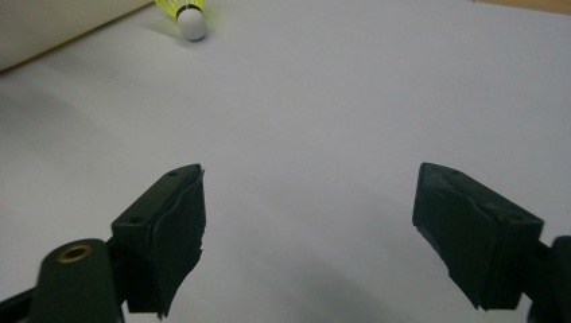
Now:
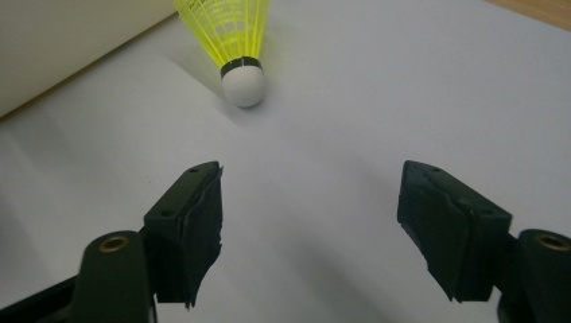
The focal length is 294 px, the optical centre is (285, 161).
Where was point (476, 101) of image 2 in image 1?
[344, 22]
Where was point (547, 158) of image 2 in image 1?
[384, 39]
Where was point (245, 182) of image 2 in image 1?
[194, 71]
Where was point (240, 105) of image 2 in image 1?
[190, 38]
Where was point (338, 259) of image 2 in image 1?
[253, 93]
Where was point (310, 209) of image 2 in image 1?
[236, 76]
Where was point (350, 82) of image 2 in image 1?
[264, 23]
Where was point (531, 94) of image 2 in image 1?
[378, 16]
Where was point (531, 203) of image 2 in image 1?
[373, 58]
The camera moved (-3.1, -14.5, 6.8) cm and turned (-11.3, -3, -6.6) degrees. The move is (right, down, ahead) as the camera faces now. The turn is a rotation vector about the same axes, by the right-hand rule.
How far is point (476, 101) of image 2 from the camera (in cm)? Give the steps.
In image 1: (344, 22)
Lens distortion: small
Corrected for the turn = (344, 22) rotated by (11.3, 3, 6.6) degrees = (390, -50)
Parallax in y = -50 - 101 = -151 px
Pixels from centre = -50 - 161 = -211 px
Depth = (focal length * move down - pixels from centre * move ahead) / parallax = (294 * (-14.5) - (-211) * 6.8) / (-151) = (-4263 - (-1434.8)) / (-151) = -2828.2 / (-151) = 18.7 cm
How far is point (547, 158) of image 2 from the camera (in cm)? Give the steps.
In image 1: (384, 39)
Lens distortion: small
Corrected for the turn = (384, 39) rotated by (11.3, 3, 6.6) degrees = (432, -24)
Parallax in y = -24 - 158 = -182 px
Pixels from centre = -24 - 161 = -185 px
Depth = (focal length * move down - pixels from centre * move ahead) / parallax = (294 * (-14.5) - (-185) * 6.8) / (-182) = (-4263 - (-1258)) / (-182) = -3005 / (-182) = 16.5 cm
